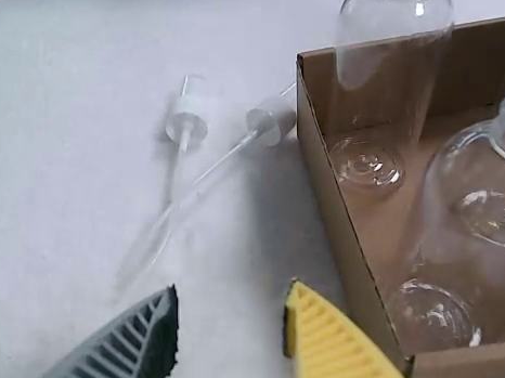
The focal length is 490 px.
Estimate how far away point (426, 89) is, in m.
0.19
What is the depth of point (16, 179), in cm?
25.5
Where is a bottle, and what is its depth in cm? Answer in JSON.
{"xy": [386, 74], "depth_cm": 18.4}
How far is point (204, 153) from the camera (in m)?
0.26
